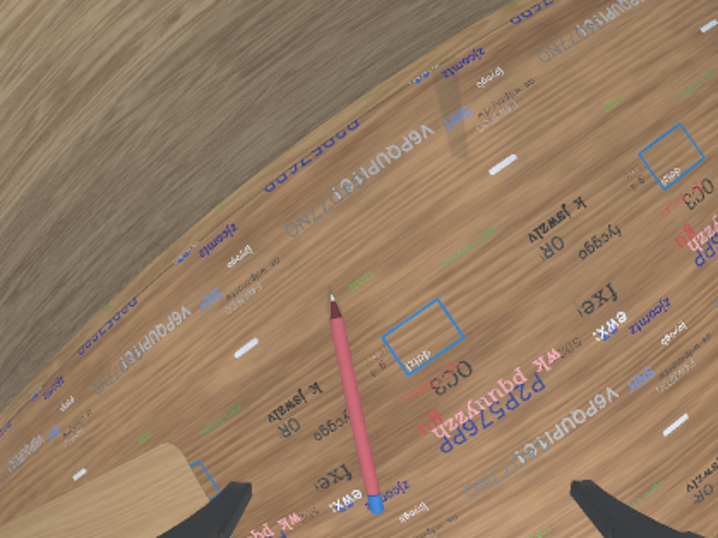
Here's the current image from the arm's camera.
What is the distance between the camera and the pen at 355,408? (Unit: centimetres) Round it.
23 cm, roughly.
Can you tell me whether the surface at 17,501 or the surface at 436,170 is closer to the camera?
The surface at 436,170 is nearer.
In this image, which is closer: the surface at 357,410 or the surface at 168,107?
Going with the surface at 357,410.
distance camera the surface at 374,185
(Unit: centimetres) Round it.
25 cm, roughly.
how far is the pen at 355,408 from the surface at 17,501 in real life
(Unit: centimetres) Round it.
Around 30 cm.
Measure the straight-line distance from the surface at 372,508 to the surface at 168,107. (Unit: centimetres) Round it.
Straight line: 60 cm.
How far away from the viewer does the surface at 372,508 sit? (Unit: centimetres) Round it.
About 23 cm from the camera.
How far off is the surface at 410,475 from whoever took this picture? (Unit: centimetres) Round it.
Around 23 cm.
